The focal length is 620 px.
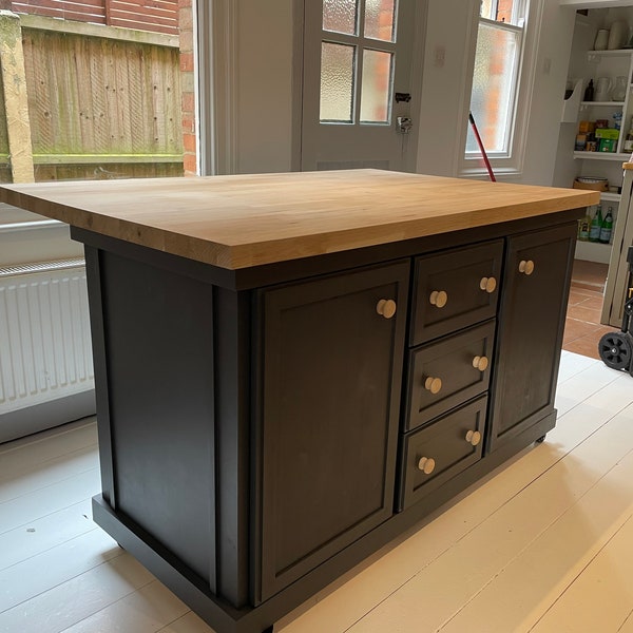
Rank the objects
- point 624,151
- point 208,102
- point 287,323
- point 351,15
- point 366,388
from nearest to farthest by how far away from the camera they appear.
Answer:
point 287,323 → point 366,388 → point 208,102 → point 351,15 → point 624,151

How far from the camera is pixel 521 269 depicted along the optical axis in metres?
1.72

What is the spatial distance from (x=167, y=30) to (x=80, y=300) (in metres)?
1.08

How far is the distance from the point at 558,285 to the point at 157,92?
5.29ft

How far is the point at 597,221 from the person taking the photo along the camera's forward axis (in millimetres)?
5023

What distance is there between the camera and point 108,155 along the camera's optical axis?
2264mm

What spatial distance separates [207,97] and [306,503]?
5.43ft

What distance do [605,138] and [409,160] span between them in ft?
8.10

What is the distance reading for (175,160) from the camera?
2484mm

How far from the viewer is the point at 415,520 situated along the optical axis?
5.33 ft

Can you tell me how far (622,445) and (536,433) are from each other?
0.38 metres

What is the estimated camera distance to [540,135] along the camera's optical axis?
15.0 ft

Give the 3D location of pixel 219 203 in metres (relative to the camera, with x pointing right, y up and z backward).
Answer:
(-0.21, 0.25, -1.34)

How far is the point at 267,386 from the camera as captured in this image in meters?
1.11

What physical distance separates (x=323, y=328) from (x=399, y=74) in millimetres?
2352

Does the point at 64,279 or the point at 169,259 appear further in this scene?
the point at 64,279

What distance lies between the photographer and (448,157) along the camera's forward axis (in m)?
3.63

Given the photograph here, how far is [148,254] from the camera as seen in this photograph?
3.87 feet

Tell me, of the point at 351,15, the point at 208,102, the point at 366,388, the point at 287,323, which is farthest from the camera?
the point at 351,15

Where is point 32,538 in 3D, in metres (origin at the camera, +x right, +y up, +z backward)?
(-0.74, -0.58, -1.61)

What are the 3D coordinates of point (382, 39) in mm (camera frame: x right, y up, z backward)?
(322, 1352, -3008)

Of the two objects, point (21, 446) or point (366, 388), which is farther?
point (21, 446)

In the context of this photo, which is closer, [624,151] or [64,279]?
[64,279]
